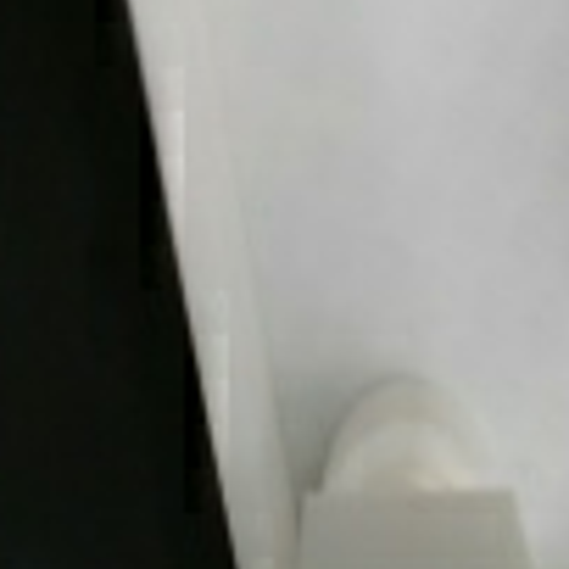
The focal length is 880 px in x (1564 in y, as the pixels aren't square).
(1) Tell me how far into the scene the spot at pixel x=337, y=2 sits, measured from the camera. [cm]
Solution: 16.4 centimetres
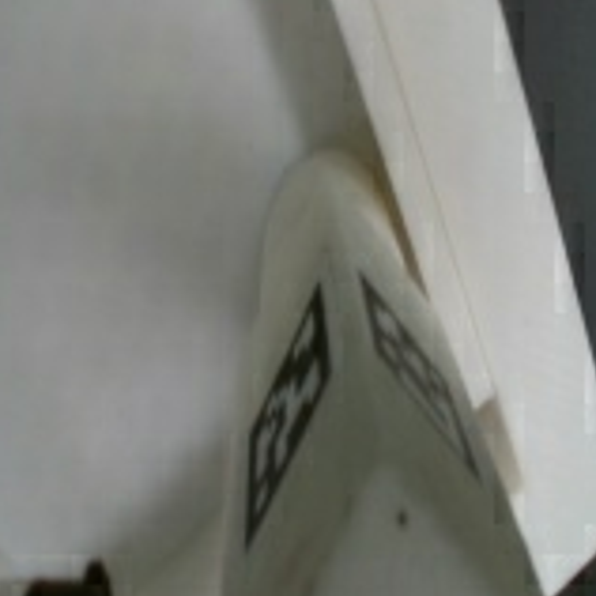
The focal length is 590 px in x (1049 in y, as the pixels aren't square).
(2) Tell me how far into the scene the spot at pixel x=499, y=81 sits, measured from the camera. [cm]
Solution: 11.7 centimetres
